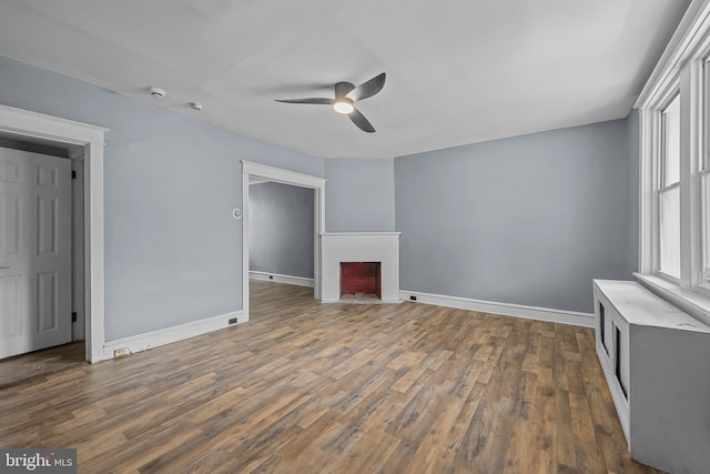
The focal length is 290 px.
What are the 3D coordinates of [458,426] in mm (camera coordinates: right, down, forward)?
(643, 1175, 1827)

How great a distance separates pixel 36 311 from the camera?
298 cm

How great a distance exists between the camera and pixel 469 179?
4.56 metres

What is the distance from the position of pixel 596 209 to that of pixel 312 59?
3.74 meters

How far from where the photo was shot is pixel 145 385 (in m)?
2.33

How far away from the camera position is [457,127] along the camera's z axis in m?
3.80

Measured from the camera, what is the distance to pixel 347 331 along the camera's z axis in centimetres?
359

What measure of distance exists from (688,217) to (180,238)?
4.39 m

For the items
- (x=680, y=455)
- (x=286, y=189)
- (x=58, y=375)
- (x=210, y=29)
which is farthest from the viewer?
(x=286, y=189)

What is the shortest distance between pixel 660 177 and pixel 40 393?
17.7 ft

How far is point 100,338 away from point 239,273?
154 centimetres

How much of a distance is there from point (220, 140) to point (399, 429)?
12.0 feet

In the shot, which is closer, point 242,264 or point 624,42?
point 624,42

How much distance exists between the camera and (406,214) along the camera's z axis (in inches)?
204

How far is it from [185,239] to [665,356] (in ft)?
13.4

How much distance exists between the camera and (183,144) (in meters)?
3.39

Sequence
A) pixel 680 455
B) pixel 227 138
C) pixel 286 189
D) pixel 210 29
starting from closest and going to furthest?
pixel 680 455
pixel 210 29
pixel 227 138
pixel 286 189

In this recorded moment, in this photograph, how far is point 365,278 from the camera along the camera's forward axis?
560cm

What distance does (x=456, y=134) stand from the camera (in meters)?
4.11

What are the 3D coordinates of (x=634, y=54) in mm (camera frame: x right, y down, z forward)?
(2110, -1376, 2230)

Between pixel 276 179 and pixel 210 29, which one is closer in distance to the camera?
pixel 210 29

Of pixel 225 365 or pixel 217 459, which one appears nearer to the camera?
pixel 217 459

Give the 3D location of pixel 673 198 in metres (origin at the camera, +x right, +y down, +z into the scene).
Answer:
(2.66, -0.32, 2.46)
